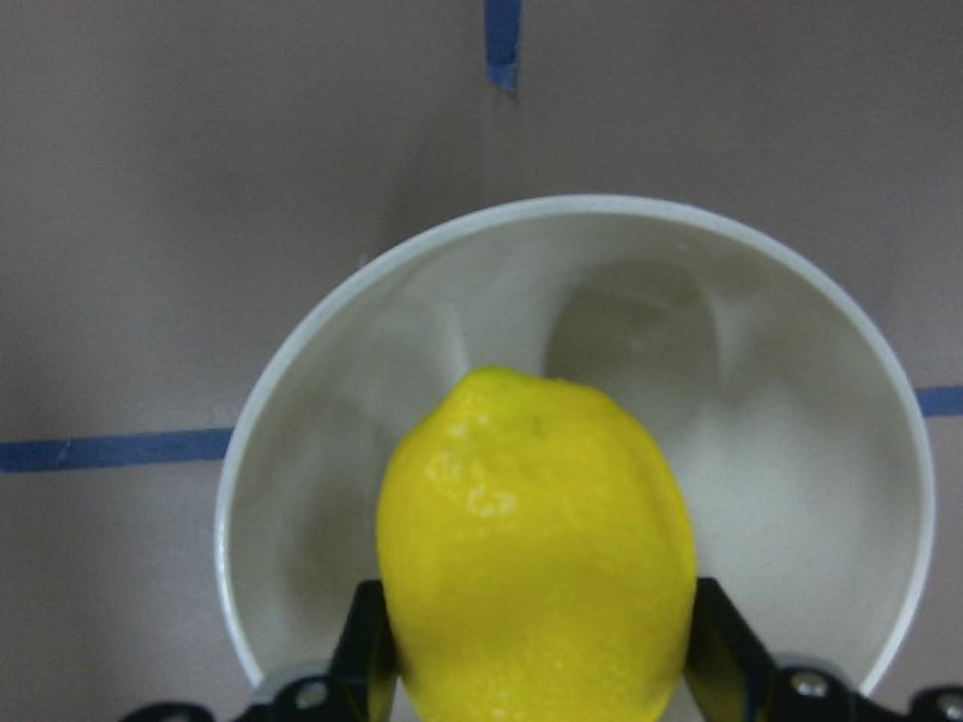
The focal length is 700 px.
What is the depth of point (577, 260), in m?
0.188
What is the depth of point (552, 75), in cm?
18.9
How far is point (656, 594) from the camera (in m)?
0.133
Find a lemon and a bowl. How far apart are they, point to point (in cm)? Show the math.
Lemon: at (536, 548), depth ~ 12.9 cm
Bowl: at (774, 397), depth ~ 18.0 cm
Difference in the image plane ~ 7.0 cm
Depth difference = 18.0 - 12.9 = 5.1 cm
Straight-line distance = sqrt(difference in the image plane**2 + depth difference**2) = sqrt(7.0**2 + 5.1**2) = 8.7 cm
